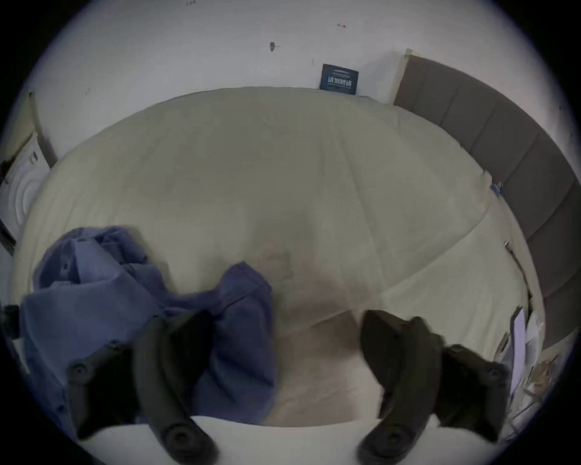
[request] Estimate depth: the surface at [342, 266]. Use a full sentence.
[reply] The camera sees the surface at [342, 266] at a depth of 11.5 cm.
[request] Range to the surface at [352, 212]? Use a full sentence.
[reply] The surface at [352, 212] appears at a camera distance of 14.1 cm.
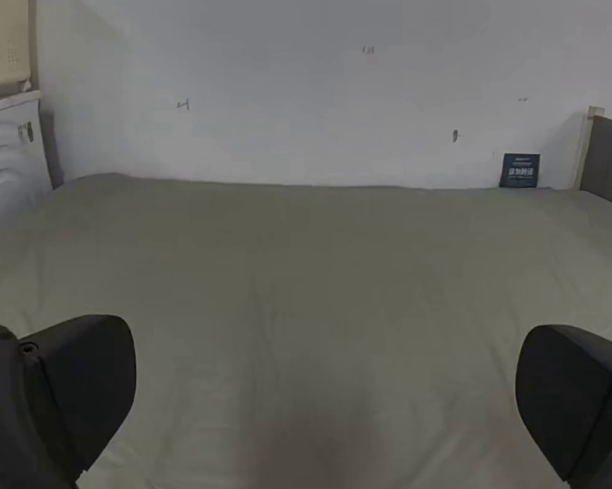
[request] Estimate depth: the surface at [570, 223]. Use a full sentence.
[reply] The camera sees the surface at [570, 223] at a depth of 84.3 cm.
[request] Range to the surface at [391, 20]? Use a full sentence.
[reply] The surface at [391, 20] appears at a camera distance of 92.2 cm.
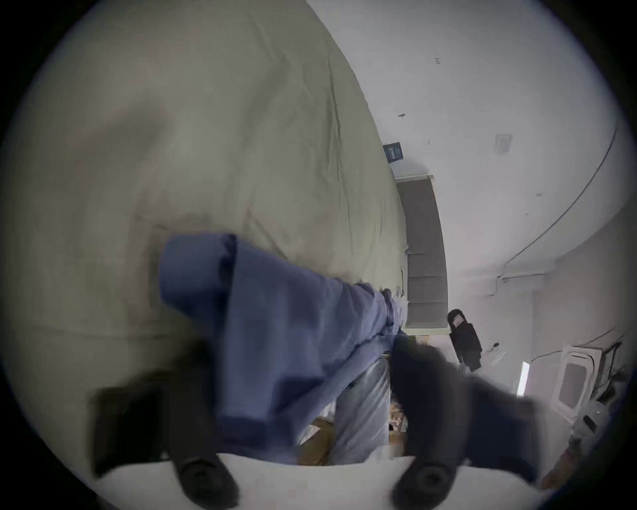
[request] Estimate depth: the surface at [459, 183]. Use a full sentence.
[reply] The camera sees the surface at [459, 183] at a depth of 131.4 cm.
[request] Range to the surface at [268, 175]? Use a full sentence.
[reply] The surface at [268, 175] appears at a camera distance of 12.8 cm.
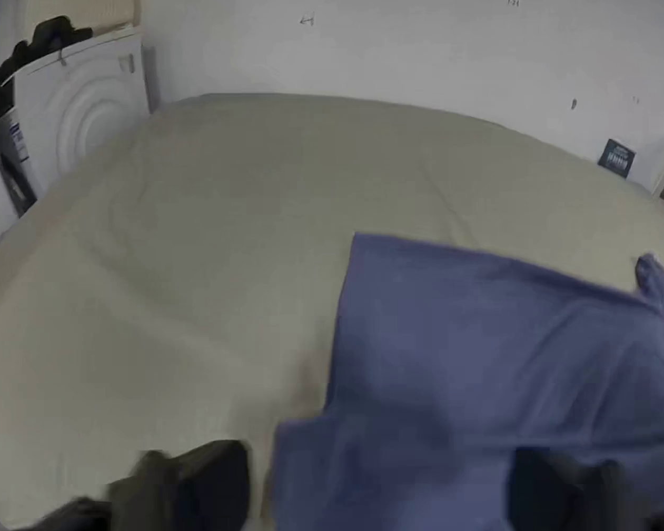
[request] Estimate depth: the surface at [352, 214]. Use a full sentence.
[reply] The camera sees the surface at [352, 214] at a depth of 34.7 cm.
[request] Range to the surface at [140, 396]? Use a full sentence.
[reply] The surface at [140, 396] appears at a camera distance of 18.8 cm.
